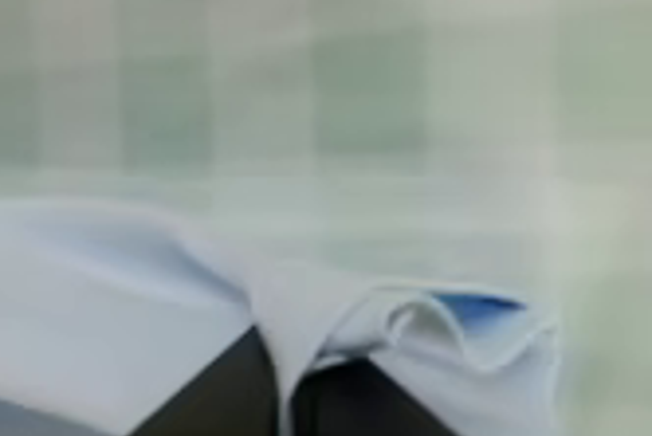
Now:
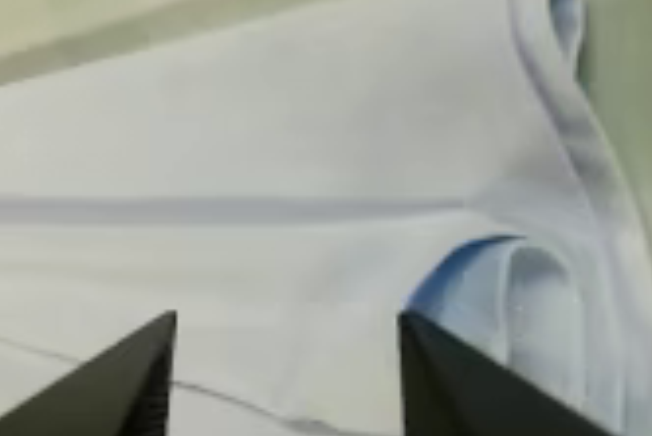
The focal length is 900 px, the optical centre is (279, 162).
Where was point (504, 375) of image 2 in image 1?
on the gripper
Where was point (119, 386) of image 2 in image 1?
on the gripper
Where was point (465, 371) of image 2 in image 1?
on the gripper
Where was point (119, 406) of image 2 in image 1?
on the gripper
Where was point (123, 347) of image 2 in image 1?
on the gripper
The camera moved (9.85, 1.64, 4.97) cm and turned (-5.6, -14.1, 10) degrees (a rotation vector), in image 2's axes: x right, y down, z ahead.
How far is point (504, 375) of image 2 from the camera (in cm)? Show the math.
In image 1: it moves with the camera, so can't triangulate
Depth by eye ≈ 16.0 cm
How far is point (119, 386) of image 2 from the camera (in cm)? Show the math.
In image 1: it moves with the camera, so can't triangulate
Depth by eye ≈ 15.1 cm
